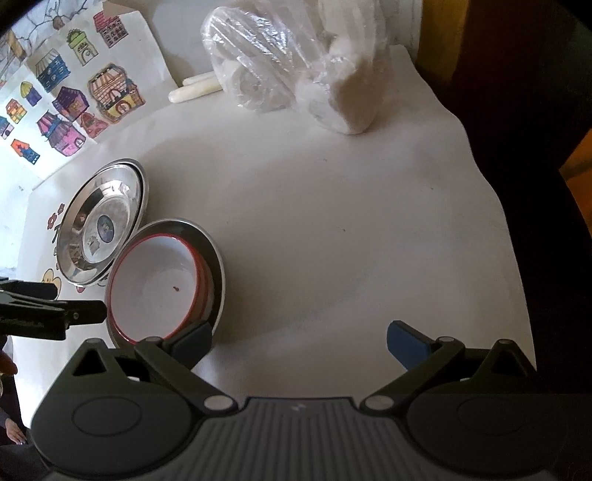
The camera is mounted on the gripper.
1. camera to point <333, 47> distance pls
(in cm) Round it.
19 centimeters
2. Determine the distance from point <449, 182> to point <234, 83>. (in cm) Round it.
25 centimeters
3. point <73, 218> vs point <230, 267>, which is further away
Point <73, 218>
4. Could you check if point <449, 182> is closer to the camera than 45 centimeters?
Yes
5. does point <110, 170> sit closer to the lens than point <421, 256> does
No
6. How far off is point <234, 83> from whoever took this picture? (in cm) Round it.
26 centimeters
7. Say how far point <333, 47> is from point <110, 170>. (in cm) Round it.
30 centimeters
